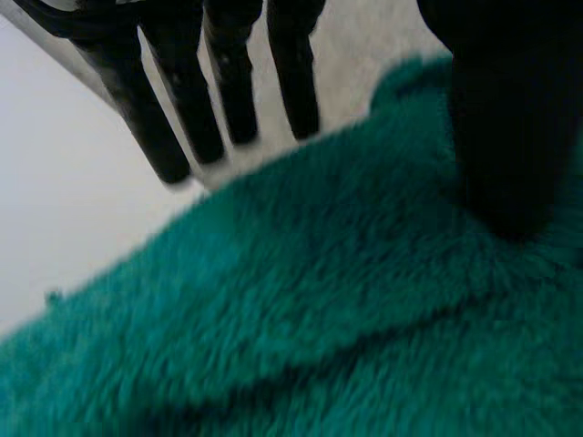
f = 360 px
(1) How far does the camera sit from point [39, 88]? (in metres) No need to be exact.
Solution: 0.51 m
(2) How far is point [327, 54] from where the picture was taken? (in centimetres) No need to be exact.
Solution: 50 cm
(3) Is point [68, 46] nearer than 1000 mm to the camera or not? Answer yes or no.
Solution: Yes
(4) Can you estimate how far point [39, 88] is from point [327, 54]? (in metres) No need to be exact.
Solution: 0.42 m
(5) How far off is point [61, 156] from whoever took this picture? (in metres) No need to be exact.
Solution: 0.51 m
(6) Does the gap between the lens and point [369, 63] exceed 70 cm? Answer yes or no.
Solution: No
